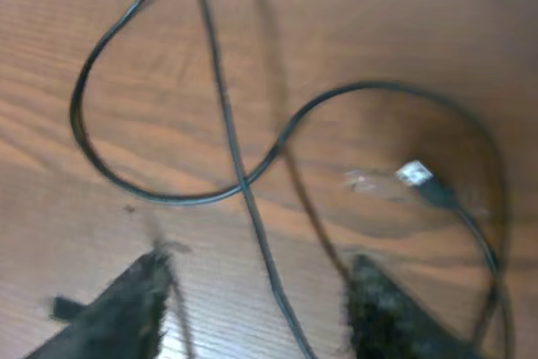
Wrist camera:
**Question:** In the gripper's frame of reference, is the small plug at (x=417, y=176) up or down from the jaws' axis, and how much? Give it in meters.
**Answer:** Down: 0.050 meters.

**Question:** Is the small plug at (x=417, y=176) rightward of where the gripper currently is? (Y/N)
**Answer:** Y.

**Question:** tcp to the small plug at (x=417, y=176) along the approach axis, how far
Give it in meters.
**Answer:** Around 0.148 meters.

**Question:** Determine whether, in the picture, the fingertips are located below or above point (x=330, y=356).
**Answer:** Above.

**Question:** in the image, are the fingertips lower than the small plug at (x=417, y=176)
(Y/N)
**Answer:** Y.

